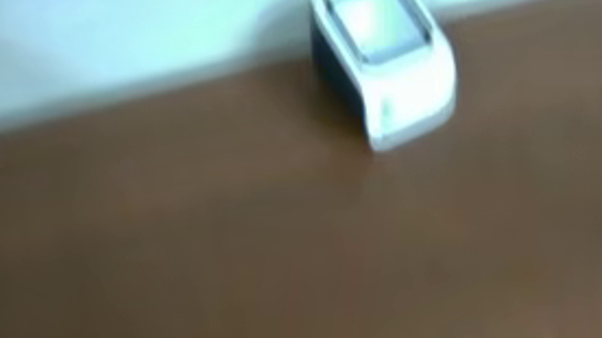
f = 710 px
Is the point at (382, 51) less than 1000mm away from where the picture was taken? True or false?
True.
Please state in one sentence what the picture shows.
The picture shows a blurry view of a white and dark object with a recessed top, resting on a brown surface near a pale area.
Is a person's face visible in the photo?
No, there is no face visible.
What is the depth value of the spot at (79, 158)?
About 624mm.
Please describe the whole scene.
A plain brown surface fills most of the blurry image, with a pale, bluish-white area along the upper left and top. A glossy white object with a dark side and a bright, framed recess or panel on top sits near the upper edge, where the brown and pale areas meet. The rest of the brown surface appears to be empty.
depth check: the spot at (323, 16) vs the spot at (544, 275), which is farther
My answer is the spot at (323, 16).
